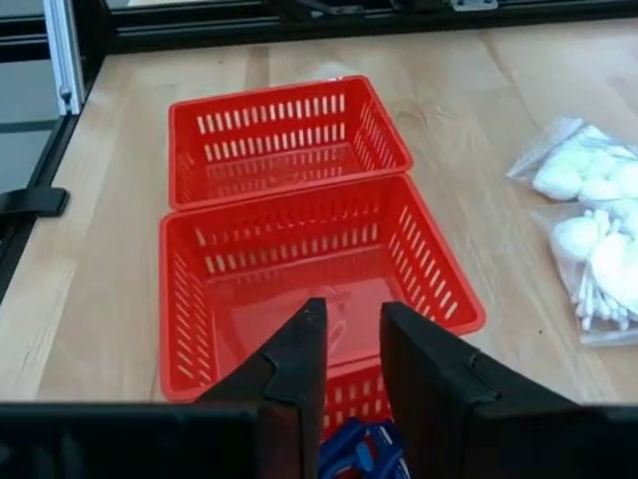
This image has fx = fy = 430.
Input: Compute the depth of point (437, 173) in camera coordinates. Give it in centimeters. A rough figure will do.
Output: 35 centimeters.
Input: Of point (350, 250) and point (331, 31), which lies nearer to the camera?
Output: Point (350, 250).
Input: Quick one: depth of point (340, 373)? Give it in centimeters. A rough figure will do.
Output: 19 centimeters.
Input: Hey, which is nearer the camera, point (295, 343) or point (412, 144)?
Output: Point (295, 343).
